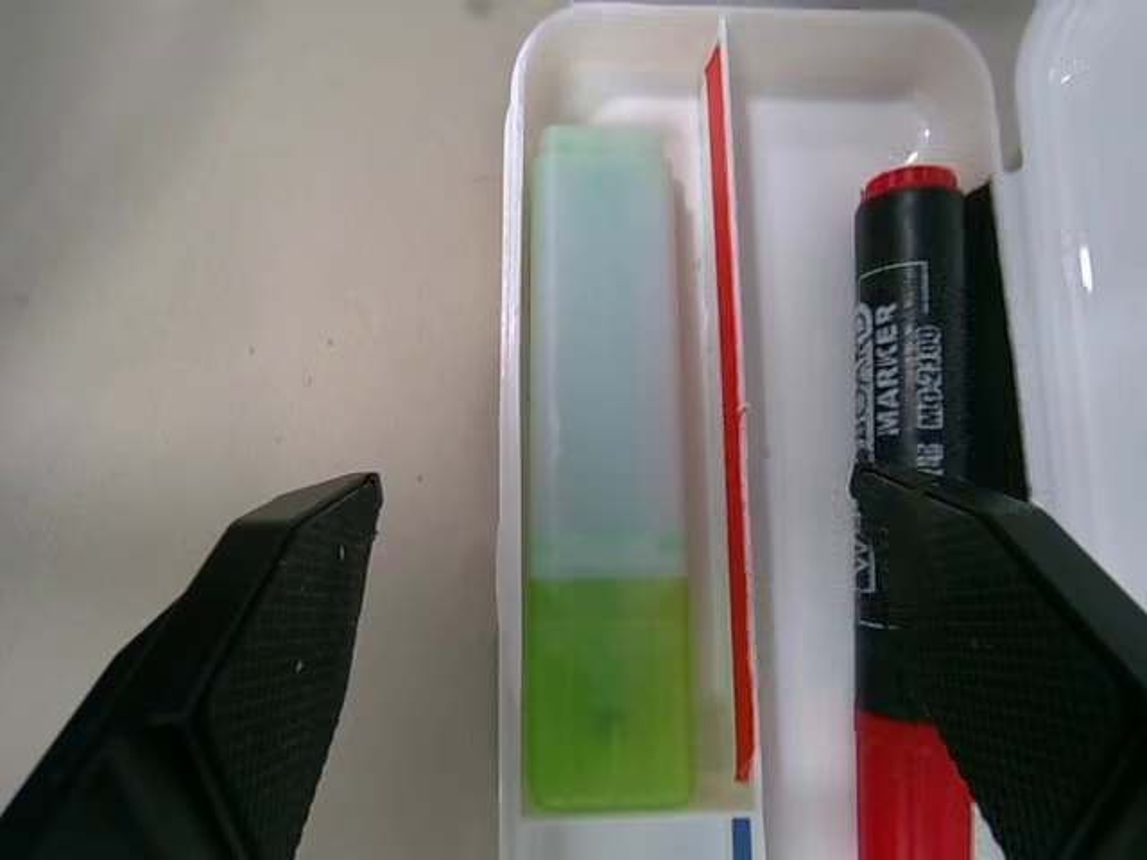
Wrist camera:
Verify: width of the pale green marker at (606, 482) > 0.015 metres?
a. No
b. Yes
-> b.
